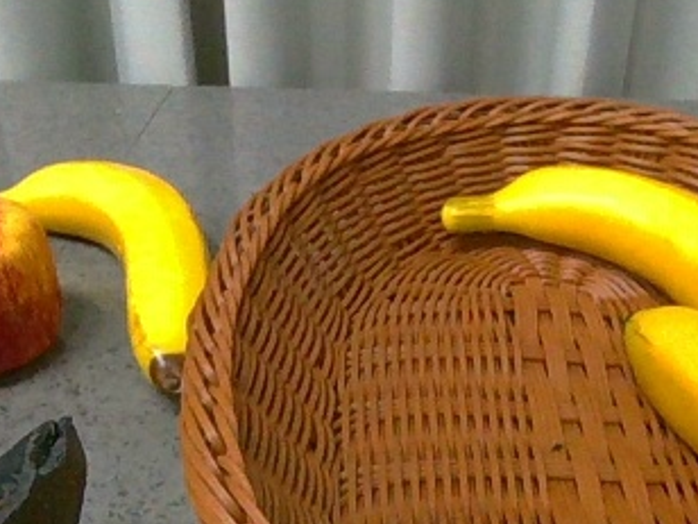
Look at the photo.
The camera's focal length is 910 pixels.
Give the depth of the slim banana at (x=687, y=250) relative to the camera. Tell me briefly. I'd estimate 35.9 cm.
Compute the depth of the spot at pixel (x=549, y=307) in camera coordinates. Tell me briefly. About 38.0 cm from the camera.
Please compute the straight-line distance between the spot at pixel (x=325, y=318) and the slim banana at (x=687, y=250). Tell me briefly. Roughly 14.7 cm in a straight line.
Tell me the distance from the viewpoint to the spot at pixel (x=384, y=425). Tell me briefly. Somewhere near 32.0 cm.
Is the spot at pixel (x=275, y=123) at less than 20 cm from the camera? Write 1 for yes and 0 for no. 0
